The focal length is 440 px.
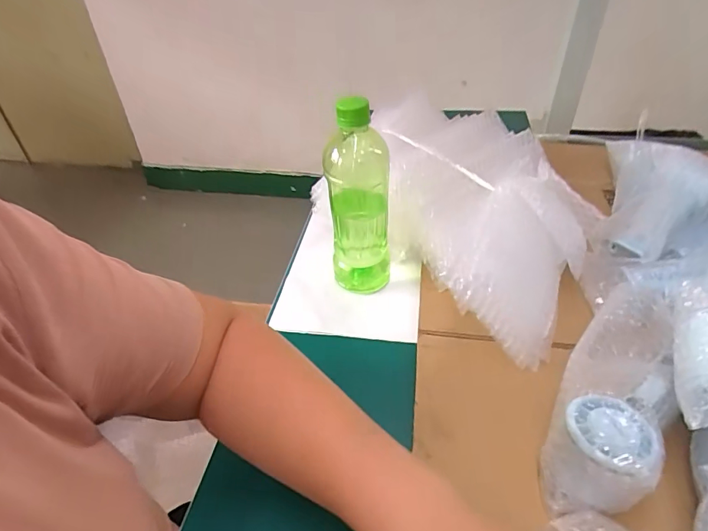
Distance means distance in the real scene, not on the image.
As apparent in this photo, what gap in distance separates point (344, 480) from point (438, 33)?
524mm

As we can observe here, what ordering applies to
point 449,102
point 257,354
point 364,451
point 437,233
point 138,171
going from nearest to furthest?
point 364,451
point 257,354
point 437,233
point 449,102
point 138,171

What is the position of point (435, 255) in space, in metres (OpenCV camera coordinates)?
(0.085, -0.010, 0.460)

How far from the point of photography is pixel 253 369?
0.300 meters

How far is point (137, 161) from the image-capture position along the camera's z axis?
1702 mm

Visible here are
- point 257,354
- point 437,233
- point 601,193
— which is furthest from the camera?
point 601,193

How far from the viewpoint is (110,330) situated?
9.68 inches

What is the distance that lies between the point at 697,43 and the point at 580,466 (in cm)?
119.3

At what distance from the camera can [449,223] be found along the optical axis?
1.465ft

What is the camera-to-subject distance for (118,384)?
0.254m

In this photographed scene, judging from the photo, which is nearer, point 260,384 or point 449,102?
point 260,384

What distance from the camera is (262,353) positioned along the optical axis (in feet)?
0.999

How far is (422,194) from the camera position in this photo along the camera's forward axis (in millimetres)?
451

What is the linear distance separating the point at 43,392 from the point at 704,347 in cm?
38.6

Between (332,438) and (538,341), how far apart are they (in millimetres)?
220

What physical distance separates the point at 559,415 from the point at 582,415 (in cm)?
1.5

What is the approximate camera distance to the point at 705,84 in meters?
1.150

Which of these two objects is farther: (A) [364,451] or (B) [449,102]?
(B) [449,102]

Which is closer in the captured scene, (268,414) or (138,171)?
(268,414)

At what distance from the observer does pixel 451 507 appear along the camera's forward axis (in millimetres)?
242

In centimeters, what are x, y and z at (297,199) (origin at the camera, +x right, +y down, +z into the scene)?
(-21.3, -25.0, 166.4)

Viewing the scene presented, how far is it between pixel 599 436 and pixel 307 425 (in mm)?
186

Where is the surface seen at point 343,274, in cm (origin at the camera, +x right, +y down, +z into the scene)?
(-1.2, 1.0, 49.4)
